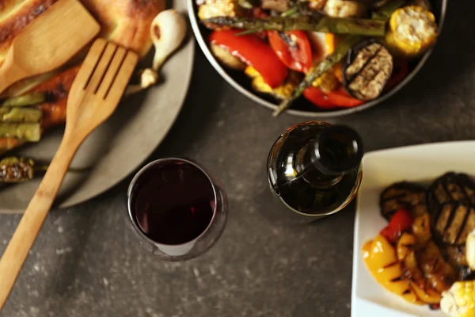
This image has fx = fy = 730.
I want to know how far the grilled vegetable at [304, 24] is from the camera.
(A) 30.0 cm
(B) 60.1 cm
B
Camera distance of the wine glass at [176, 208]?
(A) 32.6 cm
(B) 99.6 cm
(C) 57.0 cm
C
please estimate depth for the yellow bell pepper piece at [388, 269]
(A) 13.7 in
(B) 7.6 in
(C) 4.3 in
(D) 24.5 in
D
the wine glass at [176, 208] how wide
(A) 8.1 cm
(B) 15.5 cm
A
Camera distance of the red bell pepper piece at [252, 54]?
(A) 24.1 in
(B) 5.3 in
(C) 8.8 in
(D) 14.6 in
A
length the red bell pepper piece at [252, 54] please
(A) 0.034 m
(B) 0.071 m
B
